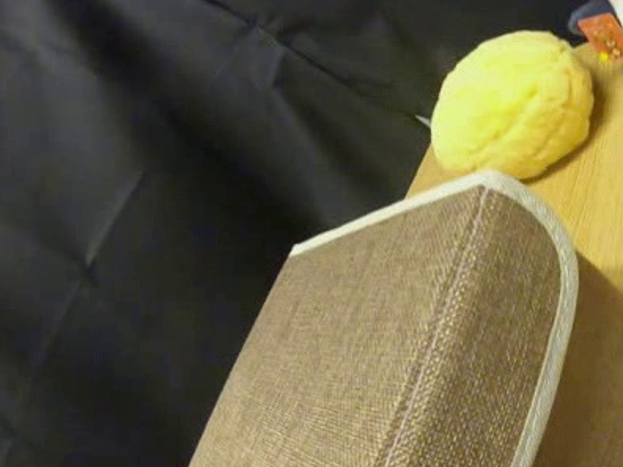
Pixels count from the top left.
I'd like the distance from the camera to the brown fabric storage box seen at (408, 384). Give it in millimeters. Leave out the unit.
149
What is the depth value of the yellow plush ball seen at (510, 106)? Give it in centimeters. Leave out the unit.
39.0
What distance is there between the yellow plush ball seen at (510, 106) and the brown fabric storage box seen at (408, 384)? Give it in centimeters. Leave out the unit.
32.5
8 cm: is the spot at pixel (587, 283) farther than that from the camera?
yes
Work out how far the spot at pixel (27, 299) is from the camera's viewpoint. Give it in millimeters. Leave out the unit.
815
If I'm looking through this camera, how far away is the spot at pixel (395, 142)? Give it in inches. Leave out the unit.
39.5
